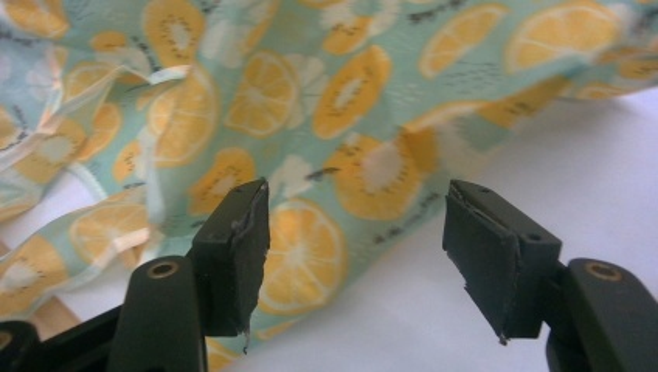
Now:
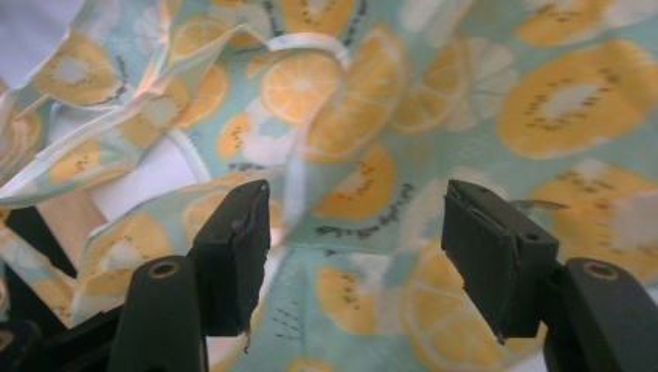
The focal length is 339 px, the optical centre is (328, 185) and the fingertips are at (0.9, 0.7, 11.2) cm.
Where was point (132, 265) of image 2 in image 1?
[30, 283]
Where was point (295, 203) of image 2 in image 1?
[155, 204]
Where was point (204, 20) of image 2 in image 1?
[92, 66]
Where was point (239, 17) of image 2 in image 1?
[122, 59]
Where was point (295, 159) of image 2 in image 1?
[150, 168]
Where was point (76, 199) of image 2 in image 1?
out of view
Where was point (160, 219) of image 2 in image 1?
[51, 237]
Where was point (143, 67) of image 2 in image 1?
[40, 112]
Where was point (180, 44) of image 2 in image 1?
[73, 88]
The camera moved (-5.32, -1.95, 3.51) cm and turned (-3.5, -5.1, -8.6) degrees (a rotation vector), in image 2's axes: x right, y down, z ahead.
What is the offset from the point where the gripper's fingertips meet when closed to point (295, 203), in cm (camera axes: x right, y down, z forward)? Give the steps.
Same point in image 1: (155, 204)
Lens distortion: small
Without the rotation = (155, 204) rotated by (3.5, 5.1, 8.6) degrees = (192, 160)
Disparity in x = 192 − 295 = -103 px
Pixels from centre = 192 − 328 = -136 px
Depth = (focal length × move right − pixels from centre × move ahead) ÷ disparity = (339 × (-5.32) − (-136) × 3.51) ÷ (-103) = (-1803.48 − (-477.36)) ÷ (-103) = -1326.12 ÷ (-103) = 12.9 cm
Right of the camera = (x − centre x) × depth ÷ focal length = (295 − 328) × 12.9 ÷ 339 = -1.3 cm
Down from the camera = (y − centre y) × depth ÷ focal length = (203 − 185) × 12.9 ÷ 339 = 0.7 cm
From the fingertips = (right, down, depth) − fingertips = (-1.3, 0.7, 12.9) − (0.9, 0.7, 11.2) = (-2.2, 0.0, 1.7) cm
Between the fingers? maybe
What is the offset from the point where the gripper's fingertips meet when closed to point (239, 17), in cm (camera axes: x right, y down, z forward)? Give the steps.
Same point in image 1: (122, 59)
Lens distortion: small
Without the rotation = (122, 59) rotated by (3.5, 5.1, 8.6) degrees = (178, 14)
Disparity in x = 178 − 239 = -61 px
Pixels from centre = 178 − 328 = -150 px
Depth = (focal length × move right − pixels from centre × move ahead) ÷ disparity = (339 × (-5.32) − (-150) × 3.51) ÷ (-61) = (-1803.48 − (-526.5)) ÷ (-61) = -1276.98 ÷ (-61) = 20.9 cm
Right of the camera = (x − centre x) × depth ÷ focal length = (239 − 328) × 20.9 ÷ 339 = -5.5 cm
Down from the camera = (y − centre y) × depth ÷ focal length = (17 − 185) × 20.9 ÷ 339 = -10.4 cm
From the fingertips = (right, down, depth) − fingertips = (-5.5, -10.4, 20.9) − (0.9, 0.7, 11.2) = (-6.4, -11.1, 9.7) cm
Between the fingers? no
